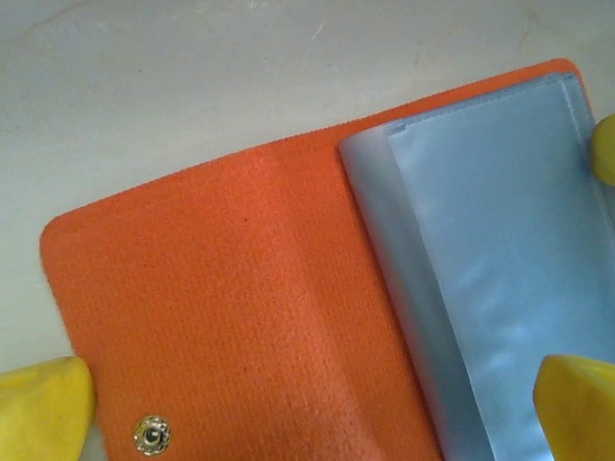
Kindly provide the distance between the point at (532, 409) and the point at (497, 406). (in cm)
1 cm
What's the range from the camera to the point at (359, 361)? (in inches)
4 in
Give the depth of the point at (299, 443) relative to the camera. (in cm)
10 cm
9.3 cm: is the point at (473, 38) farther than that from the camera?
yes
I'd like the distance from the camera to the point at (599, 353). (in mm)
111 mm
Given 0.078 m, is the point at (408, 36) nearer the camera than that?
no
